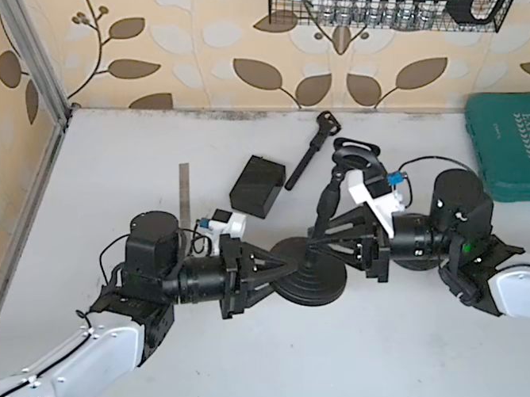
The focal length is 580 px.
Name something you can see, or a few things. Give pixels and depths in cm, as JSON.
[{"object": "green tool case", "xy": [526, 141], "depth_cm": 110.7}]
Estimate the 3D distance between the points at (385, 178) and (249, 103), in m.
0.615
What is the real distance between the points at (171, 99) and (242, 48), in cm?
21.0
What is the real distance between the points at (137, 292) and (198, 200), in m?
0.404
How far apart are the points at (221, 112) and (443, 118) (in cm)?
46.8
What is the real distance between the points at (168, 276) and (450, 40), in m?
0.734
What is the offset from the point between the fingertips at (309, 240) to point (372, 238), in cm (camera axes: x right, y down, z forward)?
7.8, -0.8, -3.9
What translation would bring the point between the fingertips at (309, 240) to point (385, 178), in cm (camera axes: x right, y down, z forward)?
9.1, -8.2, -6.8
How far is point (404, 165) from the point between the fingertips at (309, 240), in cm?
16.4
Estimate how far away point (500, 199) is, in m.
1.073
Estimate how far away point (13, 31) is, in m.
1.081
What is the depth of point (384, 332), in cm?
92.7
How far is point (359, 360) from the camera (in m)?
0.905
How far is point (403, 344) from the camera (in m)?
0.916
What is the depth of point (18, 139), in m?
1.084
